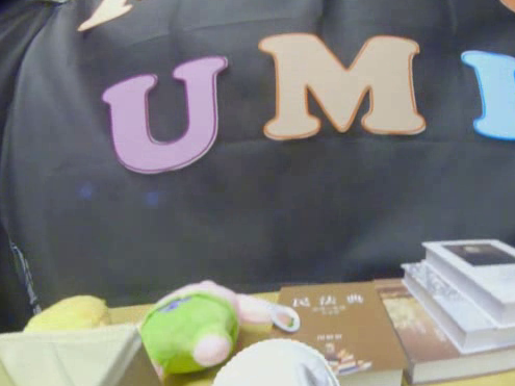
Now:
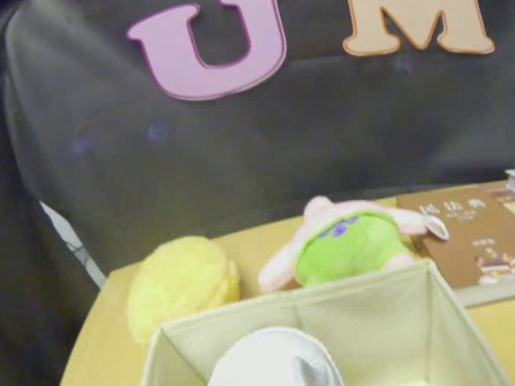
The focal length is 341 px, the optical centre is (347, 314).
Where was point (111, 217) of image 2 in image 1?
[63, 265]
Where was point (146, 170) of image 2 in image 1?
[94, 229]
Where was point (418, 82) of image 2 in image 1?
[338, 167]
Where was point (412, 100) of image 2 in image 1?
[328, 189]
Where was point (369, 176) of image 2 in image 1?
[279, 265]
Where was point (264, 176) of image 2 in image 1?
[185, 253]
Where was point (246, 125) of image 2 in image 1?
[175, 203]
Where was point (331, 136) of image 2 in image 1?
[246, 222]
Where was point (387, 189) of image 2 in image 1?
[297, 280]
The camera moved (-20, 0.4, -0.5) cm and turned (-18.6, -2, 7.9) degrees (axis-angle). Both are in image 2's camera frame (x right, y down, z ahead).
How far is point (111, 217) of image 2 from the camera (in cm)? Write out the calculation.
In image 1: (63, 265)
Lens distortion: too large to triangulate
Estimated depth ≈ 60.3 cm
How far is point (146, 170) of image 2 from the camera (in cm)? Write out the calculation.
In image 1: (94, 229)
Lens distortion: too large to triangulate
Estimated depth ≈ 54.7 cm
